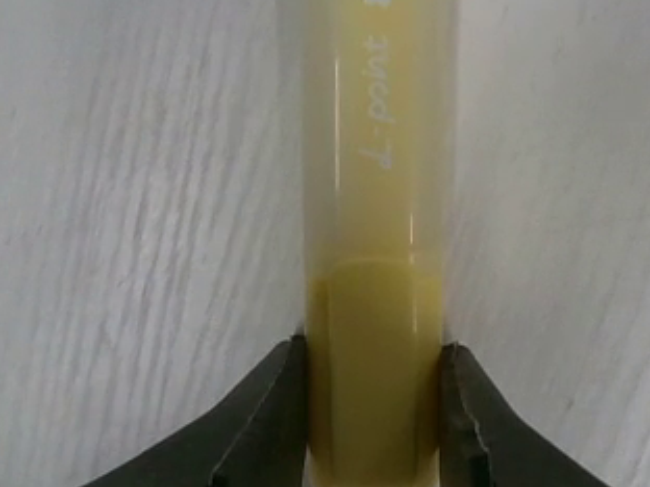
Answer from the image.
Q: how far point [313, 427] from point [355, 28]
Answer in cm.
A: Best guess: 6.7 centimetres.
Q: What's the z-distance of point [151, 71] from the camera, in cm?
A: Roughly 14.8 centimetres.
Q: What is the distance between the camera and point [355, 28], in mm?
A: The camera is 133 millimetres from point [355, 28].
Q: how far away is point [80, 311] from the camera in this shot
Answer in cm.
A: The depth is 15.5 centimetres.
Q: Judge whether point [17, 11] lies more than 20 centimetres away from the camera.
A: nope
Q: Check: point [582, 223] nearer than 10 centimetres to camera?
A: nope
